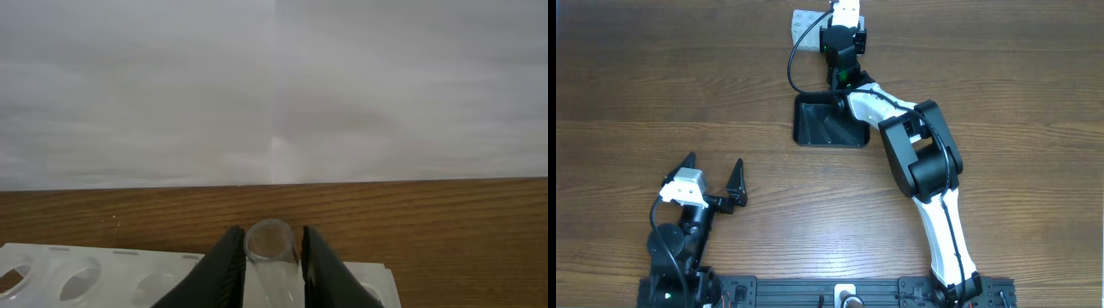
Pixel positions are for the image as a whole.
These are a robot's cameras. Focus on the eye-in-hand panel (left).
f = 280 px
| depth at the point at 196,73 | 220 mm |
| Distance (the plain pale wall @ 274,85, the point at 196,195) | 135 mm |
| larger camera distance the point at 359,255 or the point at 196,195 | the point at 196,195 |
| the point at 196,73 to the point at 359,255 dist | 197 mm |
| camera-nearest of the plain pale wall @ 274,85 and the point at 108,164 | the plain pale wall @ 274,85 |
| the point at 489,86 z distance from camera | 236 mm |
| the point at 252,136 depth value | 257 mm |
